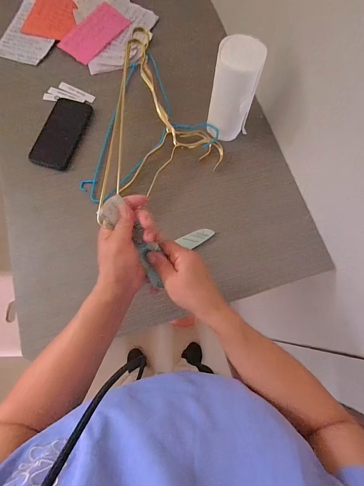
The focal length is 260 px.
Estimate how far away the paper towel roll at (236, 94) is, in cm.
45.4
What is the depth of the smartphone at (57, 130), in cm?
52.7
